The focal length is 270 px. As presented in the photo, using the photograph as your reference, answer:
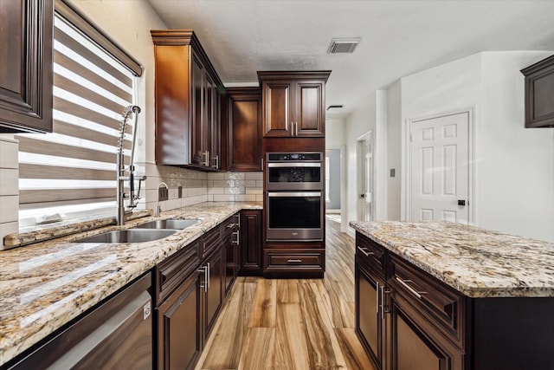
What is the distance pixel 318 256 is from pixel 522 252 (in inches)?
89.0

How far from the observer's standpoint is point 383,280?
1400mm

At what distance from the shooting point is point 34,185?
1.30 metres

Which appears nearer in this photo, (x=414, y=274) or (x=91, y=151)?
(x=414, y=274)

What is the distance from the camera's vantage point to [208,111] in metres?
2.91

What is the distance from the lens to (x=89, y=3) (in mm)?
1588

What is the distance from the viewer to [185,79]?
7.63 feet

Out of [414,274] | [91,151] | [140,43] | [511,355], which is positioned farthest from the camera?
[140,43]

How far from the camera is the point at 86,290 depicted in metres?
0.67

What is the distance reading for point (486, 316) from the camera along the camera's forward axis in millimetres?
787

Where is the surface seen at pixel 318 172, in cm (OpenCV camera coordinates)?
(50, -15, 317)

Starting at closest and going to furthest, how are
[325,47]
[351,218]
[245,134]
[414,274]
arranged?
[414,274] < [325,47] < [245,134] < [351,218]

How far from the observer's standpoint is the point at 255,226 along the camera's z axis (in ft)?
10.7

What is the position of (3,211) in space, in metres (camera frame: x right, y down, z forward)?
(-1.11, 0.11, 1.09)

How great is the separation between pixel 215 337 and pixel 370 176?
4.01m

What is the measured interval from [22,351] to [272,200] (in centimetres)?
273

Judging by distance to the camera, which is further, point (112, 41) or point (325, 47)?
point (325, 47)

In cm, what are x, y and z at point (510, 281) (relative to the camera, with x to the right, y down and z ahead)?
(66, 27, 77)

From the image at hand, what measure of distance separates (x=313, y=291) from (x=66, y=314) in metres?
2.57

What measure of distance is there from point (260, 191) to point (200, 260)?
225 cm

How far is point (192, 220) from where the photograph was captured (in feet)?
6.91

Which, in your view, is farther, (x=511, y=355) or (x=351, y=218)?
(x=351, y=218)

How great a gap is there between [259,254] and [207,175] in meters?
1.39
